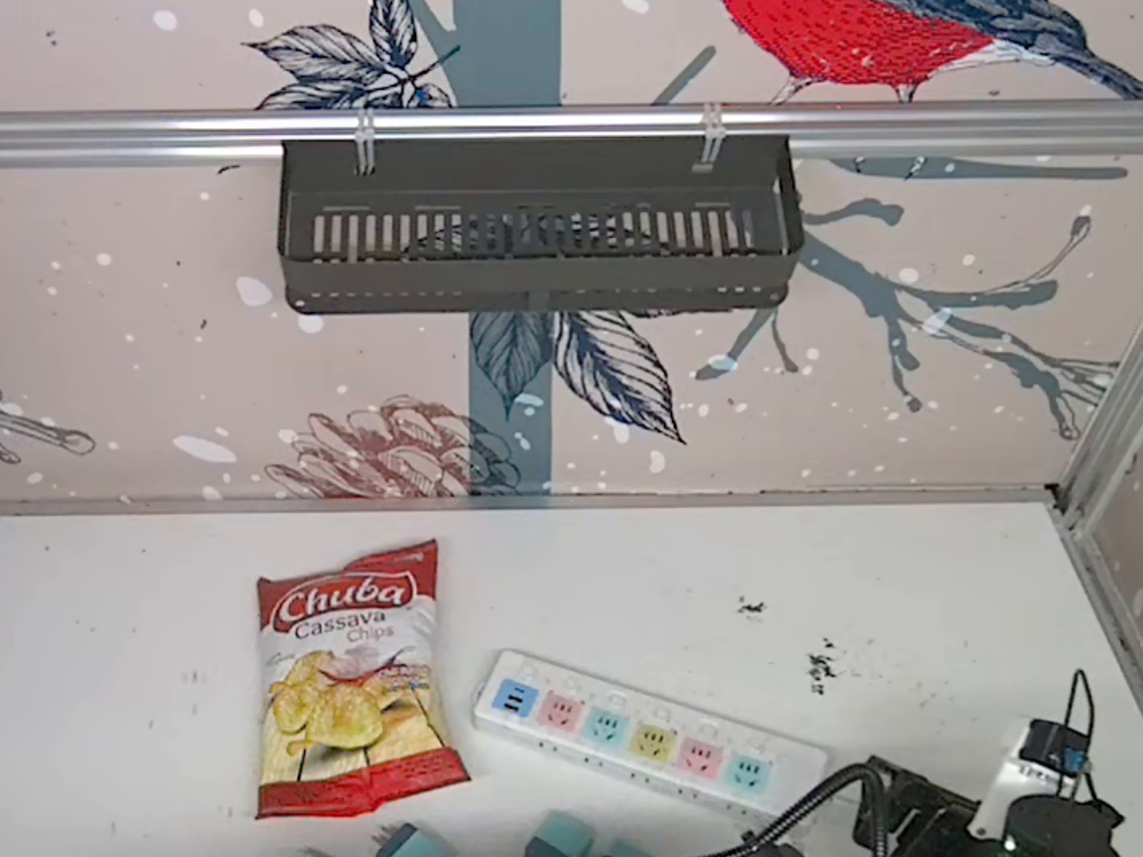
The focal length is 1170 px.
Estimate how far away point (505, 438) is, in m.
1.226
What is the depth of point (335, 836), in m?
0.976
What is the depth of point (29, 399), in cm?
117.9
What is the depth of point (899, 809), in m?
0.812
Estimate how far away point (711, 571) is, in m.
1.169
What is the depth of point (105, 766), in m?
1.031
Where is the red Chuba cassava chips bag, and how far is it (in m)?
(354, 709), 1.009 m
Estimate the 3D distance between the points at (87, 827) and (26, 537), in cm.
37.2
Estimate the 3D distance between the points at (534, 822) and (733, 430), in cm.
48.6
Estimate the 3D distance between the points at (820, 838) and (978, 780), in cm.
19.7
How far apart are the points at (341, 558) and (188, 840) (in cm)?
33.0
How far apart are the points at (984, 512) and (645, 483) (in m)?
0.359
